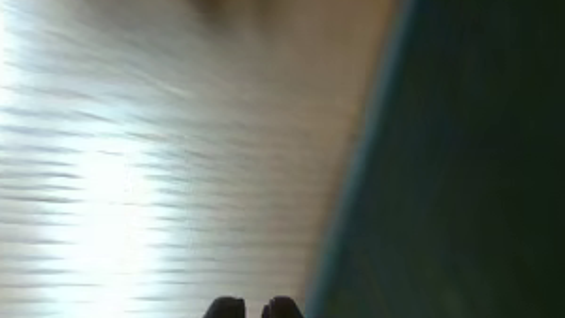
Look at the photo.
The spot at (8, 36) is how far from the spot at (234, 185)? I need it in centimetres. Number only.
5.9

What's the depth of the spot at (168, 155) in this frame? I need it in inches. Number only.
5.2

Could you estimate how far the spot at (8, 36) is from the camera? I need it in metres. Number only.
0.109

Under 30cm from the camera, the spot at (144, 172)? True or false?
True.

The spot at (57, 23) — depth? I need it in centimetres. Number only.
11.0

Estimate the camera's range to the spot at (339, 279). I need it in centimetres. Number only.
16.2

